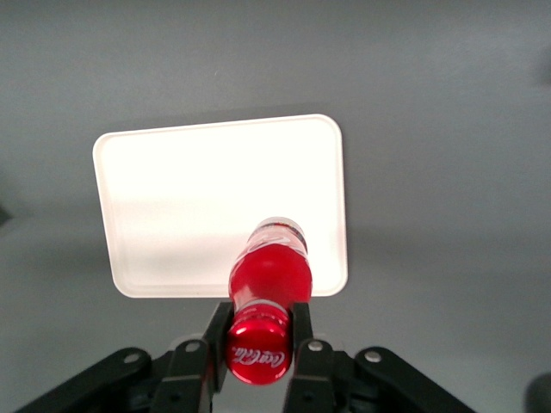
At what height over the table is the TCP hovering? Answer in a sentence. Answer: The tips are 34.9 centimeters up.
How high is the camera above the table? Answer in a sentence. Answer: It's 49.1 centimeters up.
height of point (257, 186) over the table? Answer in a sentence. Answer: Its height is 0.0 centimeters.
